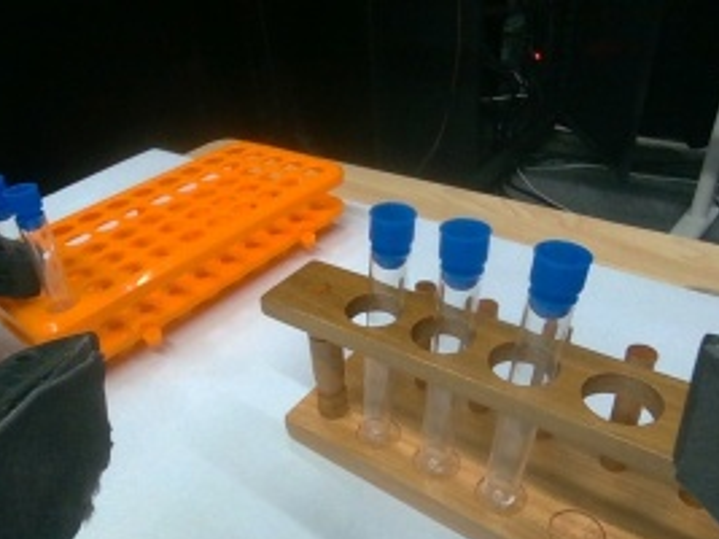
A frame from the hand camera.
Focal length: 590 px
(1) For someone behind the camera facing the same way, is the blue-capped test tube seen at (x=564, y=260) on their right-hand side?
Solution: Yes.
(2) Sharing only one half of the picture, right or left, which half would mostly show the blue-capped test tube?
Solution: Right.
